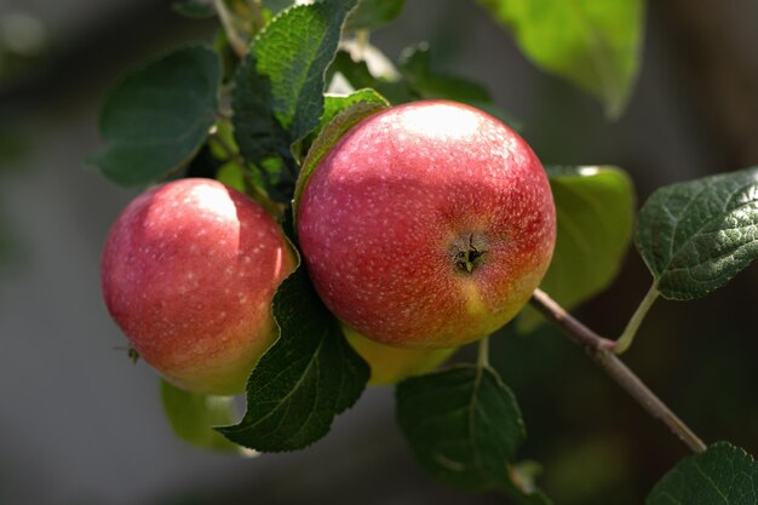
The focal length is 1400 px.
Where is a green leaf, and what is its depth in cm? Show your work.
Location: (298, 376)
Opposite edges: (276, 451), (303, 267)
Size in the image = sqrt((303 - 276)^2 + (451 - 267)^2) = 186 px
Actual size ≈ 5.4 cm
Distance = focal length * actual size / size in the image = 1400 * 5.4 / 186 = 40.6 cm
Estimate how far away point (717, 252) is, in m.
0.43
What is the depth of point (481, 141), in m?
0.39
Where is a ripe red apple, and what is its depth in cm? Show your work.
Location: (426, 224)
Opposite edges: (305, 263), (547, 185)
Size in the image = sqrt((547 - 305)^2 + (263 - 185)^2) = 254 px
Actual size ≈ 7.1 cm
Distance = focal length * actual size / size in the image = 1400 * 7.1 / 254 = 39.1 cm
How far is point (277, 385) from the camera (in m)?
0.40
